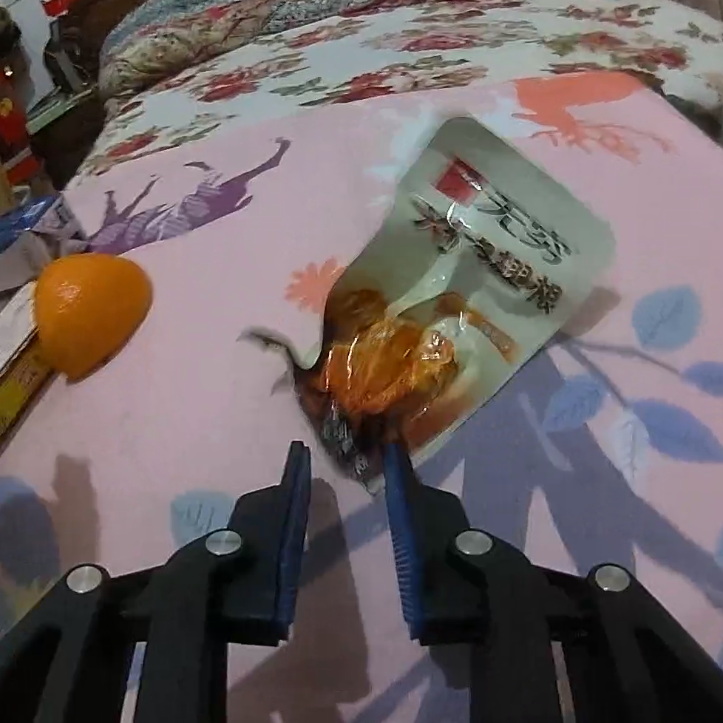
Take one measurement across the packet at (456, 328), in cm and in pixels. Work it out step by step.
Actual span ≈ 6.3 cm
Endpoints: (367, 245), (509, 377)
Span in the image = √((509 − 367)² + (377 − 245)²) = 194 px
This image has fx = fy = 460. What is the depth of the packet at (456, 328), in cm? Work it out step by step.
Depth = focal length × actual span ÷ span in the image = 460 × 6.3 ÷ 194 = 14.9 cm
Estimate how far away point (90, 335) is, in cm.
18.3
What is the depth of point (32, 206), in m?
0.23
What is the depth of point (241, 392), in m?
0.16
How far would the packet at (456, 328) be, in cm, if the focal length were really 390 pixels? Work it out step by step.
Depth = focal length × actual span ÷ span in the image = 390 × 6.3 ÷ 194 = 12.7 cm
